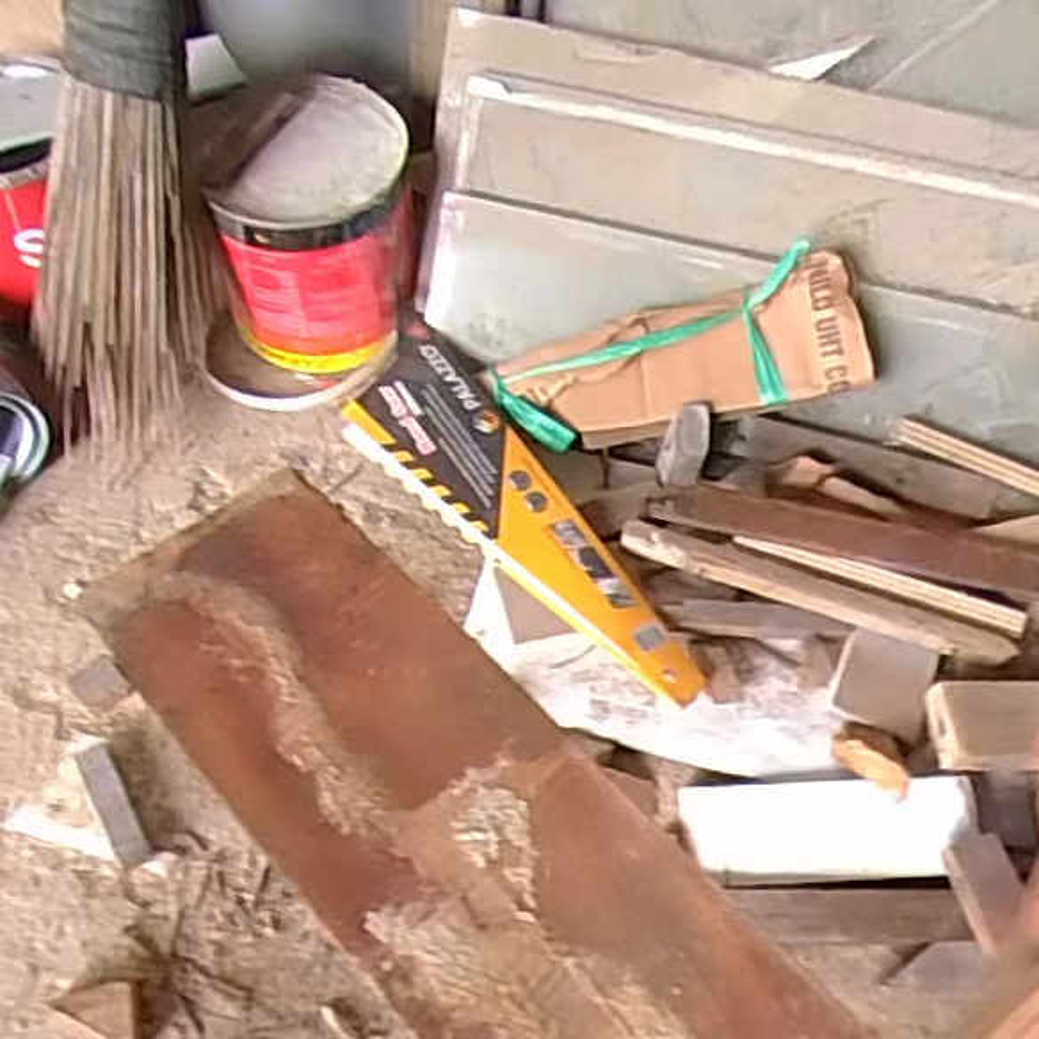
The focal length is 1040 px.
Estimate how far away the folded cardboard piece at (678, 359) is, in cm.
73.4
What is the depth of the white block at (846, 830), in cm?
63.6
